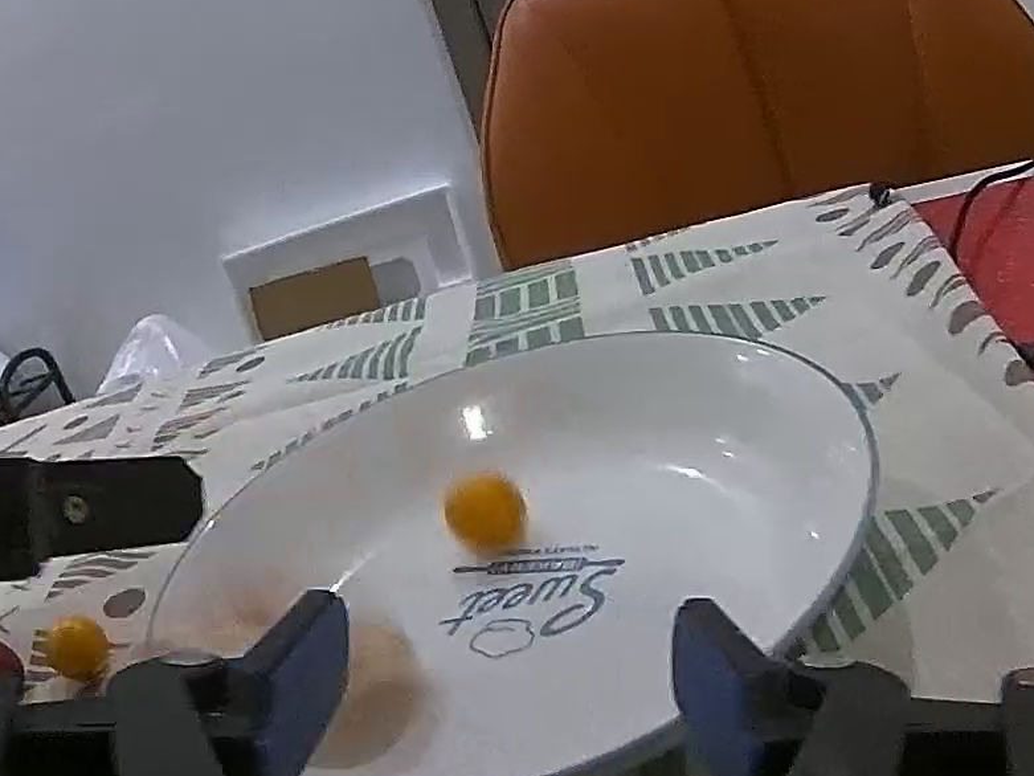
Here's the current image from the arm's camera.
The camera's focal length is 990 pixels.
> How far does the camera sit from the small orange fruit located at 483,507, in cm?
Somewhere near 30.2cm.
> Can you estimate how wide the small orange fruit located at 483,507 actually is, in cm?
Somewhere near 2.5cm.
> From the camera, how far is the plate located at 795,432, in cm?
The depth is 27.1cm.
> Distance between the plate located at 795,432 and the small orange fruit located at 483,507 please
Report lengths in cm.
Roughly 9.7cm.
